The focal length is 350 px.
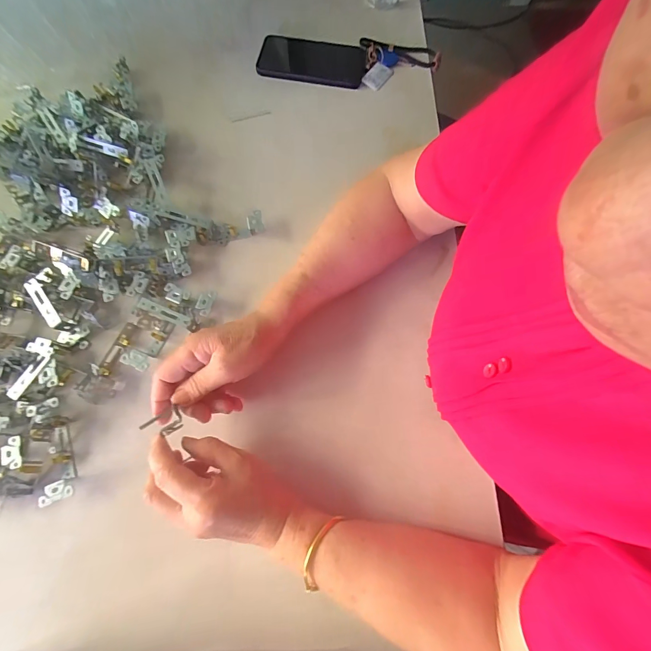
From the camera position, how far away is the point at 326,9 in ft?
1.965

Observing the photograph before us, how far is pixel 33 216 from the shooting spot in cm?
44.8

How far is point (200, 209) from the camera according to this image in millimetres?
479

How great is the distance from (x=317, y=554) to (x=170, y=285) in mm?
328

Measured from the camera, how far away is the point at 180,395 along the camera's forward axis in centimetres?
34.3

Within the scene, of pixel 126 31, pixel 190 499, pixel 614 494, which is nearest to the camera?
pixel 614 494

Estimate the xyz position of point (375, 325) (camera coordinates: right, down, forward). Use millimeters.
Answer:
(61, 0, 418)

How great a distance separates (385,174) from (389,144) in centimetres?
21.3

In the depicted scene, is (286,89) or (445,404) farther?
(286,89)

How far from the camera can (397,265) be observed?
43.4 cm

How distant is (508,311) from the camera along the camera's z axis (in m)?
0.270

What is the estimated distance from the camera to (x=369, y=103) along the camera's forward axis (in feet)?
1.799

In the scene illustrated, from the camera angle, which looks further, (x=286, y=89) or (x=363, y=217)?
(x=286, y=89)

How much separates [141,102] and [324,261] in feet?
1.320

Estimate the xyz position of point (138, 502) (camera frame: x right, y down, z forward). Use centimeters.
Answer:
(-20.1, 19.0, 37.0)

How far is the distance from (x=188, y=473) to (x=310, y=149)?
0.487m

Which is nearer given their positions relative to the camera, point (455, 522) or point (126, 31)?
point (455, 522)

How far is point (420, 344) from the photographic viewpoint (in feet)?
1.352

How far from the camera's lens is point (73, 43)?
0.478m

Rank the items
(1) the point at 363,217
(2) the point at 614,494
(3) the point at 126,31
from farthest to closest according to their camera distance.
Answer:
(3) the point at 126,31 → (1) the point at 363,217 → (2) the point at 614,494

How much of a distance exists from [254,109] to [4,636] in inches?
27.33

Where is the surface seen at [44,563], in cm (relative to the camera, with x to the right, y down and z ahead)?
(-28.8, 24.4, 35.3)

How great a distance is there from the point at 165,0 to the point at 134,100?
0.468 feet
